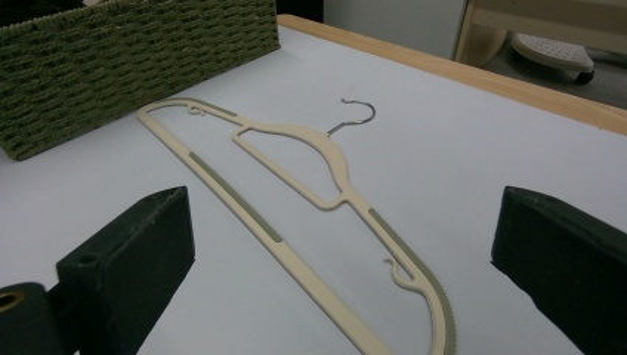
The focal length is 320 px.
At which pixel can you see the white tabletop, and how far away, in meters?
[457, 148], 0.317 meters

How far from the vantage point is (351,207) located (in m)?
0.27

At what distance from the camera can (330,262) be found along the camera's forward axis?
235 millimetres

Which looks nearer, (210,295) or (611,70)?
(210,295)

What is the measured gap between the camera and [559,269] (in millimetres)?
73

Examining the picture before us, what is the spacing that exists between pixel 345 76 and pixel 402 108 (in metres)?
0.10

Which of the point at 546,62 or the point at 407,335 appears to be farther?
the point at 546,62

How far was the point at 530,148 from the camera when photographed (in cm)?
31.0

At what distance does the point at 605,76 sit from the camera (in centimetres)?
153.5

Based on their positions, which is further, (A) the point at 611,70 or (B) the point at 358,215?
(A) the point at 611,70

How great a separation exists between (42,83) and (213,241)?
25.7 cm

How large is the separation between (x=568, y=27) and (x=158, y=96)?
136.1 cm

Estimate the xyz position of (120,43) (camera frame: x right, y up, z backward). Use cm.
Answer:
(-21.5, 15.0, -35.7)

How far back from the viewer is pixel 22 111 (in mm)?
324

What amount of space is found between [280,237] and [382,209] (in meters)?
0.09

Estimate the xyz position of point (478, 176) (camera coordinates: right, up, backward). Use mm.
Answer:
(149, 0, -288)

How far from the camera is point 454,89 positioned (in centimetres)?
39.6

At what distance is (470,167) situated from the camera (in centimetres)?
29.6
